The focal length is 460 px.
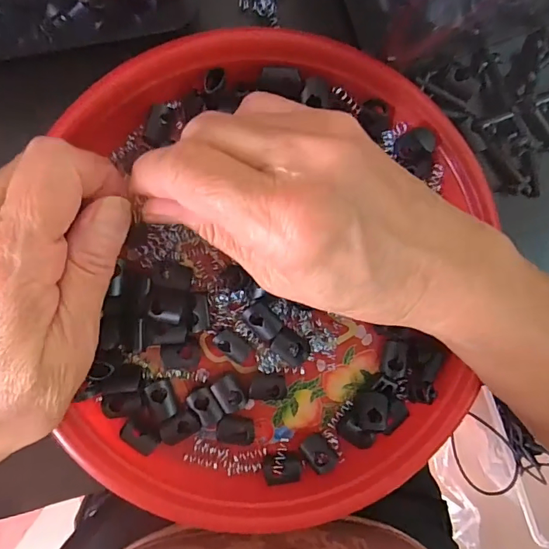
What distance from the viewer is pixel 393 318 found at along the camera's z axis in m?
0.170

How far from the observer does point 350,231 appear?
14.1 centimetres

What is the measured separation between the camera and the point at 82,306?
165 millimetres

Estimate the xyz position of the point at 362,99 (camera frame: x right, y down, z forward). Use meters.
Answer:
(0.044, -0.088, 0.230)

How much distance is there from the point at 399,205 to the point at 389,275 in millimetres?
24

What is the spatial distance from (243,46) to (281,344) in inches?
5.80

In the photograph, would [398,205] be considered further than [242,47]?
No

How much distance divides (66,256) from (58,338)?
0.029 m

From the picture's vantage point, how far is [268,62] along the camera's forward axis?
222mm

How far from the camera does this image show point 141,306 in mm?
230

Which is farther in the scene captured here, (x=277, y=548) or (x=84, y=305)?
(x=277, y=548)

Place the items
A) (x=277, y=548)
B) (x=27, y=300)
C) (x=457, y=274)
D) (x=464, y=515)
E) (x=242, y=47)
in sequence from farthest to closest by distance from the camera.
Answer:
(x=464, y=515) > (x=277, y=548) > (x=242, y=47) > (x=457, y=274) > (x=27, y=300)

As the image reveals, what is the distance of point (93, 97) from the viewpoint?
0.211 metres

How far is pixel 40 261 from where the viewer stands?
151mm

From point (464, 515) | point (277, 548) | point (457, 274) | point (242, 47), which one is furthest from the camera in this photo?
point (464, 515)

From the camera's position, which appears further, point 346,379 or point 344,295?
point 346,379

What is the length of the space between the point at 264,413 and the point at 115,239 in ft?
0.424

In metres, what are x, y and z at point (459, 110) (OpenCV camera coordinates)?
(0.102, -0.090, 0.252)

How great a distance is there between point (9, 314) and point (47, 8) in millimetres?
130

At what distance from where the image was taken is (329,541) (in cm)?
30.0

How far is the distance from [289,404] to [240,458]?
3.9 cm

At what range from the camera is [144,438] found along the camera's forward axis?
0.773 ft

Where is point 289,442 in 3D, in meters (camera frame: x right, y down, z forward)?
(0.008, 0.092, 0.251)
